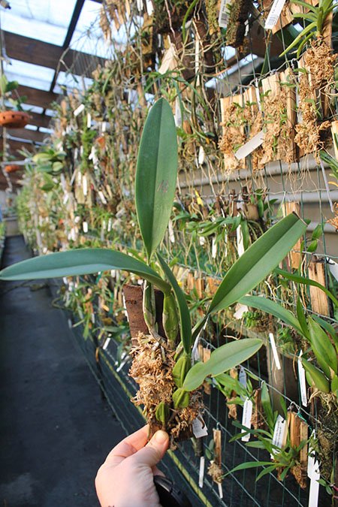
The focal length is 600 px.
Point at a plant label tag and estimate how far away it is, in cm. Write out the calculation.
Pixel: (302, 381)
Opposite edges: (300, 351), (304, 405)
Apparent size = sqrt((304 - 300)^2 + (405 - 351)^2) = 54 px
Physical size: about 8.9 cm
Distance = focal length * physical size / apparent size = 600 * 8.9 / 54 = 98.9 cm
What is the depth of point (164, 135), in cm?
79.9
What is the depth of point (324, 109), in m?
0.888
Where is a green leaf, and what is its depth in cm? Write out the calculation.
Pixel: (156, 175)
Opposite edges: (149, 259), (162, 98)
Apparent size = sqrt((162 - 149)^2 + (259 - 98)^2) = 162 px
Physical size: about 21.2 cm
Distance = focal length * physical size / apparent size = 600 * 21.2 / 162 = 78.5 cm
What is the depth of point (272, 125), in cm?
97.4
